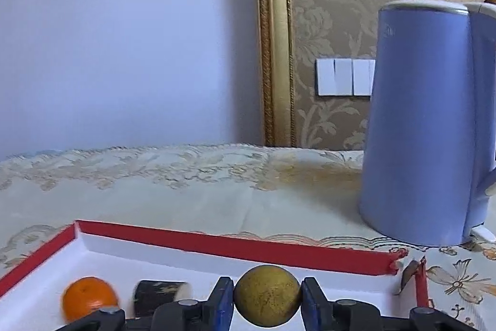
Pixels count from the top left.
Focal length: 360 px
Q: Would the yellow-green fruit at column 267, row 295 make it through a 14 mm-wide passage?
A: no
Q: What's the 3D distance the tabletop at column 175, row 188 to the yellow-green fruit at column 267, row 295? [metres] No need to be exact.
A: roughly 0.37 m
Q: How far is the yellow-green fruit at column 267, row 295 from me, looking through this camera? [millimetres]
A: roughly 129 mm
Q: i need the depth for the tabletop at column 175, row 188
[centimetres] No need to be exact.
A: roughly 48 cm
